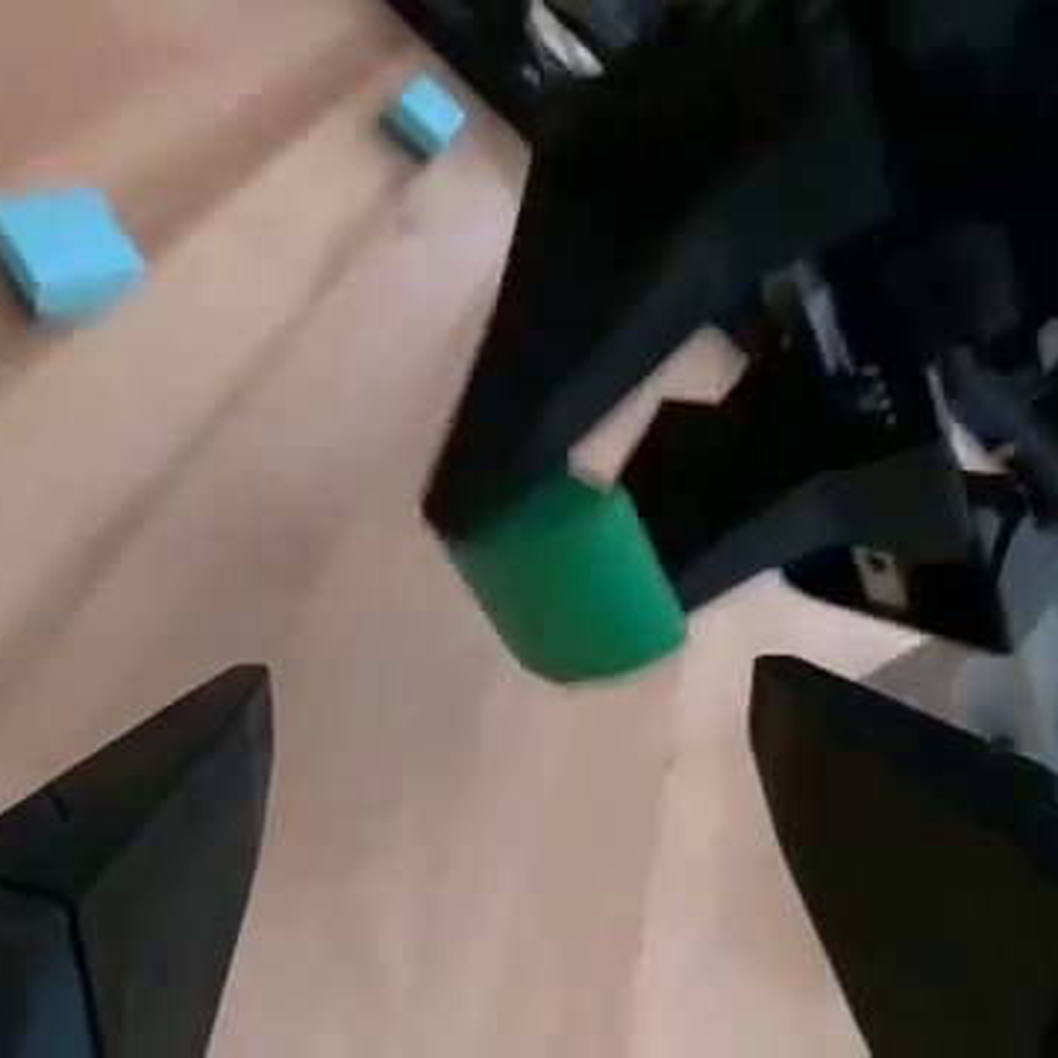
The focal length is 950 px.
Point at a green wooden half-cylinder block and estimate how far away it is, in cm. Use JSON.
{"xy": [562, 571], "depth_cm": 12.9}
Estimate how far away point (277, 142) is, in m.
0.37
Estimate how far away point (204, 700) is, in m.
0.09
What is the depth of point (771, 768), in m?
0.09
